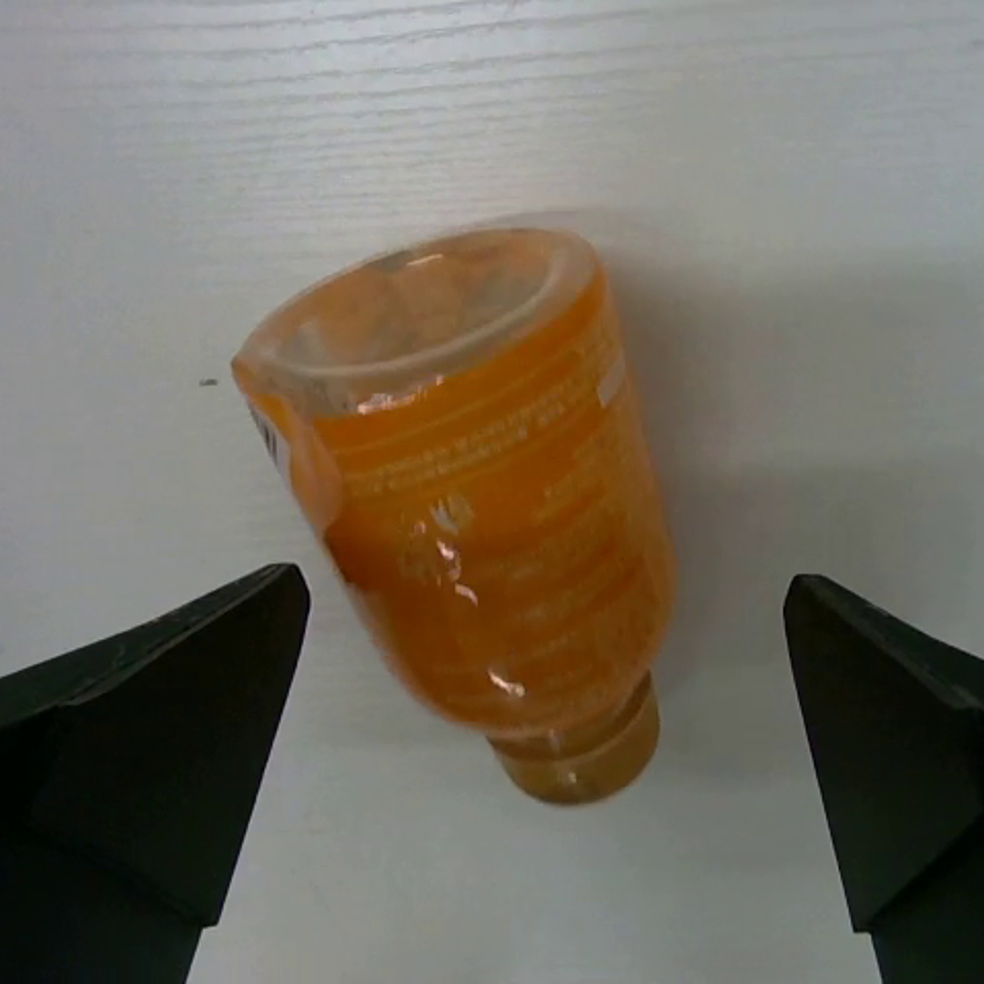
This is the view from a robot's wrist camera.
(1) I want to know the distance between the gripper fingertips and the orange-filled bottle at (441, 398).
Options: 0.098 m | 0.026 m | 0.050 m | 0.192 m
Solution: 0.050 m
